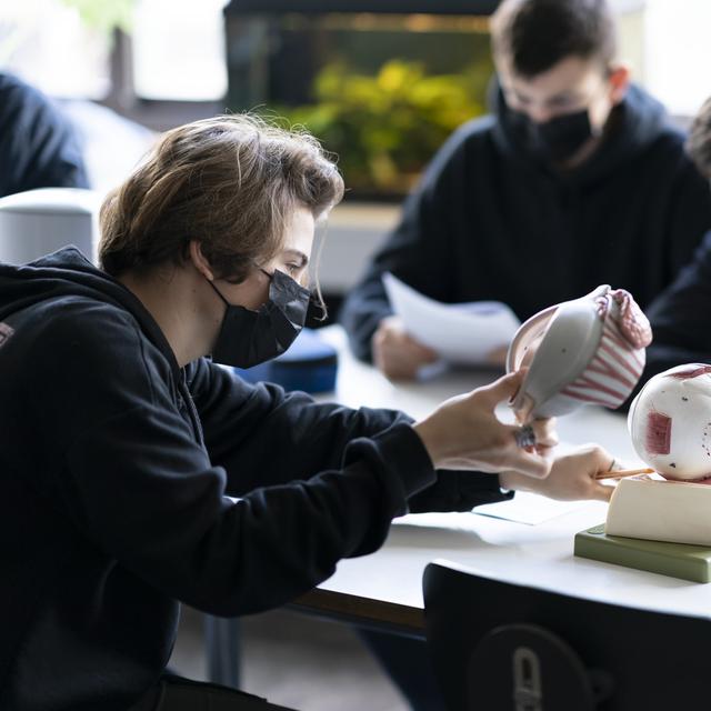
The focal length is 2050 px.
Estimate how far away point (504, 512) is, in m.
2.31
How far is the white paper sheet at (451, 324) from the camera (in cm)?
290.6
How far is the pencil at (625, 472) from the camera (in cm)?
227.8
